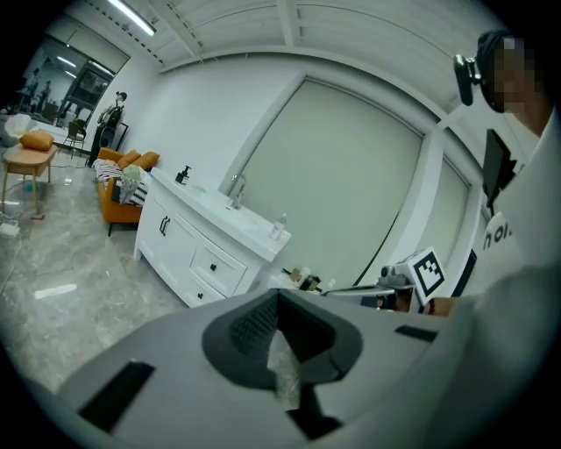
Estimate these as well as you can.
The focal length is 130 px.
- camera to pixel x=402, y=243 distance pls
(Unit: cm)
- It's 86.9 cm away.
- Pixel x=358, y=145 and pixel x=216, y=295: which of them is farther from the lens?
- My answer is pixel x=358, y=145.
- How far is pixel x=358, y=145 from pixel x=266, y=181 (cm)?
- They're about 97.6 cm apart.
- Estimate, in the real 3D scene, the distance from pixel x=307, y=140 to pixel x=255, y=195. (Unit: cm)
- Roughly 74.5 cm in a straight line.
